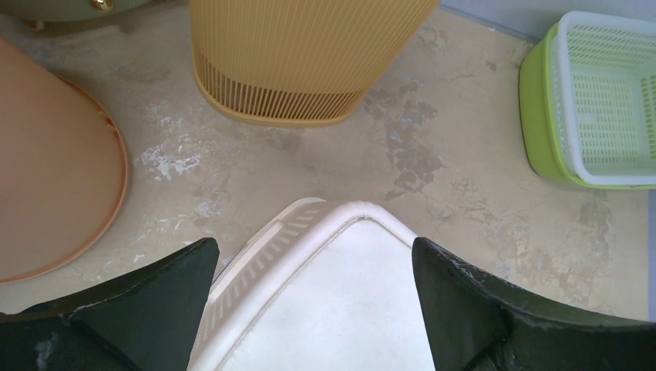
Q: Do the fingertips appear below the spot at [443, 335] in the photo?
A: No.
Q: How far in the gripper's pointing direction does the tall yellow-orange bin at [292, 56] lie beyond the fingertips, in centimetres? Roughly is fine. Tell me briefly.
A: About 21cm, forward only.
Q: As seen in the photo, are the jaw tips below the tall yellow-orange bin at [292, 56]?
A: Yes.
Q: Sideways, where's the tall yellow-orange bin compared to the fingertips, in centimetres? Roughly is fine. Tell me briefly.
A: Looks like 3cm left.
